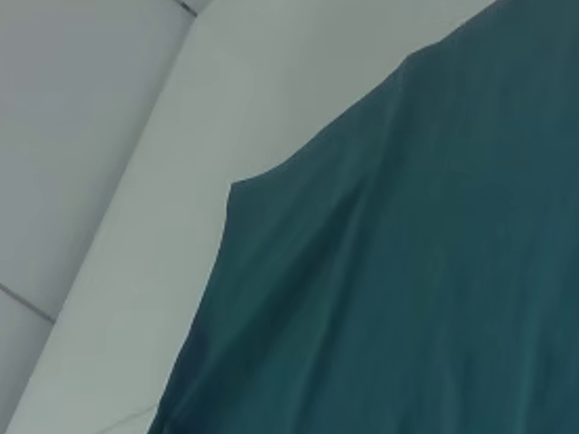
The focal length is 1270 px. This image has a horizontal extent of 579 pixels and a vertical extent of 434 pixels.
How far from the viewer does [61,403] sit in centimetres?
99.7

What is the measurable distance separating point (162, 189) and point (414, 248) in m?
0.499

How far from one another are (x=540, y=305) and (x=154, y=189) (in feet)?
2.149

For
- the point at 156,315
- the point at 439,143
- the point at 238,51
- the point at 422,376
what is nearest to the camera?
the point at 422,376

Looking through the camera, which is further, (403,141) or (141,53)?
(141,53)

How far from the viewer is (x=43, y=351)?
3.775 feet

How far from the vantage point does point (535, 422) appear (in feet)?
1.575

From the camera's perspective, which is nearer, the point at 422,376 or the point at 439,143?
the point at 422,376

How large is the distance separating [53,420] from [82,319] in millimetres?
120

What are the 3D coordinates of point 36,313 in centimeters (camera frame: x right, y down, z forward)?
(-23.3, 8.8, 115.9)

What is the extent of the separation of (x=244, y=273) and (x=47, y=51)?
519 millimetres

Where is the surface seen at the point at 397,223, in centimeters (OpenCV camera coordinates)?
(5.7, 0.4, 67.4)

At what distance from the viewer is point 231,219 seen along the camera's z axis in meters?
0.877

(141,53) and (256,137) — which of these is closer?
(256,137)

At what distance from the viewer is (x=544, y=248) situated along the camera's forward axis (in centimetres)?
54.5

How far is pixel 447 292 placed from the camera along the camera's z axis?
1.931ft

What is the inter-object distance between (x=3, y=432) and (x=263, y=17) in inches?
17.18

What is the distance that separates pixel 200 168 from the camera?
3.458ft

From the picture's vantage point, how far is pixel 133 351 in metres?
0.928

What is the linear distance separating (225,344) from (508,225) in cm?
23.2

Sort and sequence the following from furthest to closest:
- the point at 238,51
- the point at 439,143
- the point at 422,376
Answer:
the point at 238,51
the point at 439,143
the point at 422,376

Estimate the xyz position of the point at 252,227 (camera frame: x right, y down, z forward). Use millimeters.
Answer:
(-24, 7, 834)

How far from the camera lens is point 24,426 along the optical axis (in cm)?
105.1
